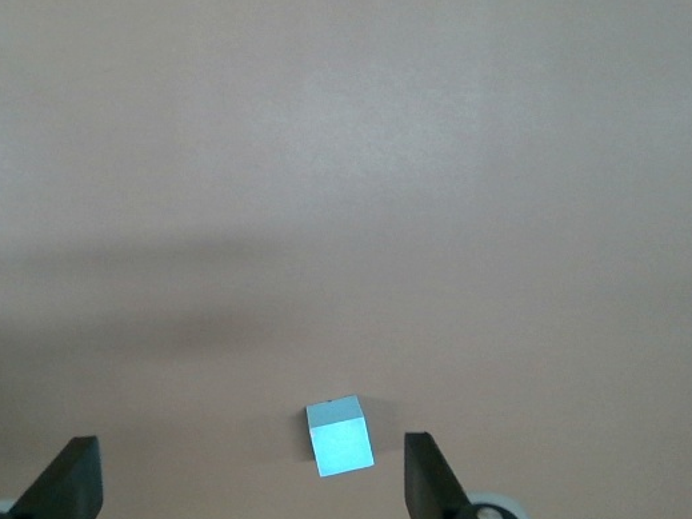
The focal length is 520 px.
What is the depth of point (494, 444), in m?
0.62
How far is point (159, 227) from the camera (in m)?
0.58
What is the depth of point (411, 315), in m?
0.60
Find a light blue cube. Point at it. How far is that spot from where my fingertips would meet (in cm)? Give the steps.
Where the fingertips would meet: at (254, 440), depth ≈ 16.4 cm
Light blue cube: at (336, 420), depth ≈ 56.6 cm
Forward = object depth - fingertip depth = 56.6 - 16.4 = 40.2 cm
Right of the fingertips ≈ 6.3 cm
Down from the fingertips ≈ 12.5 cm
Straight-line distance = sqrt(forward^2 + right^2 + down^2) = sqrt(40.2^2 + 6.3^2 + 12.5^2) = 42.6 cm
